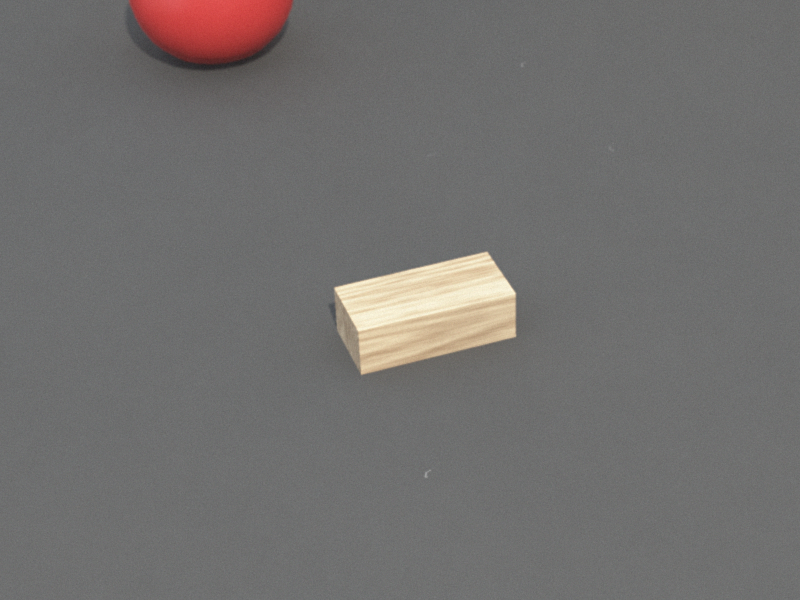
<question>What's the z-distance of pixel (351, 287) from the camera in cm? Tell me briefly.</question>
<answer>About 59.2 centimeters from the camera.</answer>
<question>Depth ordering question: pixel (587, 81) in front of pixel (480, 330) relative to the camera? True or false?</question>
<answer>False.</answer>
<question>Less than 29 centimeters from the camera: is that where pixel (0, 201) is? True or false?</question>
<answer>False.</answer>
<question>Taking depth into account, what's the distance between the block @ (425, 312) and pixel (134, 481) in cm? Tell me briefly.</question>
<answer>Looks like 10.2 centimeters.</answer>
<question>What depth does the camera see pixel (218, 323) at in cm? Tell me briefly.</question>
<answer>It's about 60.8 centimeters away.</answer>
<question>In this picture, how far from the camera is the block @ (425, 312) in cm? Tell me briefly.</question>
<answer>Around 58.1 centimeters.</answer>
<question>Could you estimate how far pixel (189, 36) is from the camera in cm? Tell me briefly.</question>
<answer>Roughly 71.3 centimeters from the viewpoint.</answer>
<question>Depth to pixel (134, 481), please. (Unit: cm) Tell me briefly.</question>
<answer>I'd say 54.9 centimeters.</answer>
